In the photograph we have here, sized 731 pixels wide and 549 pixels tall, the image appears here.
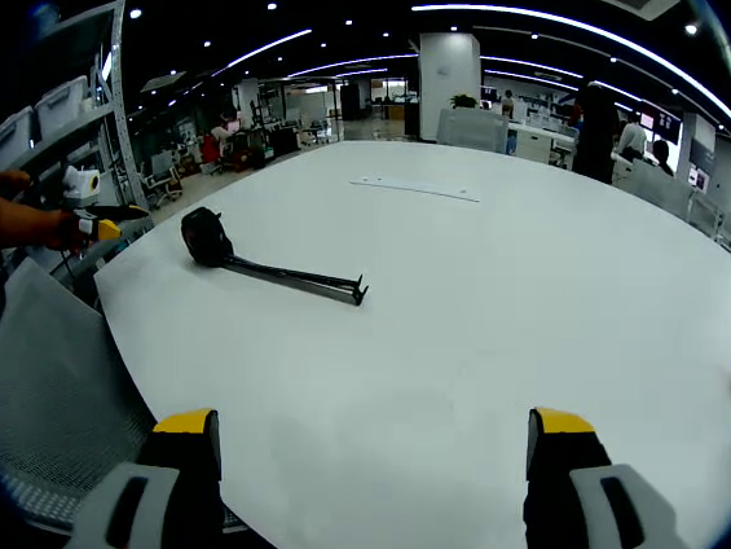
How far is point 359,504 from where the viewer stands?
5.12 inches

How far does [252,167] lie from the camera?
4.062m

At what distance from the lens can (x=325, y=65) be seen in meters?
5.041

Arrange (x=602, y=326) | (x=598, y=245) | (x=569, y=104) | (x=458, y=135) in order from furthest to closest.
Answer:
1. (x=569, y=104)
2. (x=458, y=135)
3. (x=598, y=245)
4. (x=602, y=326)

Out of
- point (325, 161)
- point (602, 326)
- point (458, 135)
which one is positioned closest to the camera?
point (602, 326)

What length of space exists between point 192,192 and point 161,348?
448.9 cm

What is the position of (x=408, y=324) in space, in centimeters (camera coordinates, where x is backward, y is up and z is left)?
(-26.0, -4.8, -4.1)

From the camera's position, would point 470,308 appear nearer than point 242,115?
Yes

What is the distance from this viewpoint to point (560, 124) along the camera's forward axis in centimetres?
360.6

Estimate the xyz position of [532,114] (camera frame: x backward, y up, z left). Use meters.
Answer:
(-3.947, 3.187, -3.211)

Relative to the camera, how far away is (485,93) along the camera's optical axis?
476.2 centimetres

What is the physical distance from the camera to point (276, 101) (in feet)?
16.520

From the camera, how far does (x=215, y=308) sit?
299 millimetres

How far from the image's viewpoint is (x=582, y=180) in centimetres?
70.3

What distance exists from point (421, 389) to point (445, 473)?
73 mm

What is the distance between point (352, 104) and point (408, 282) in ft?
21.377

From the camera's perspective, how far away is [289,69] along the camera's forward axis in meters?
4.992

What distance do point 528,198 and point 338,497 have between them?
0.633m

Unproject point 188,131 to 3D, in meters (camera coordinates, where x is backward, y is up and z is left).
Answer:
(-4.392, 3.112, 3.834)

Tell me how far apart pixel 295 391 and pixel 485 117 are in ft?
5.847

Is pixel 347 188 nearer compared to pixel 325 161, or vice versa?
pixel 347 188

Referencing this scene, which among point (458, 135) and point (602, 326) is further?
point (458, 135)

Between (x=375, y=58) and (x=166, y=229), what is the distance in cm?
652.2
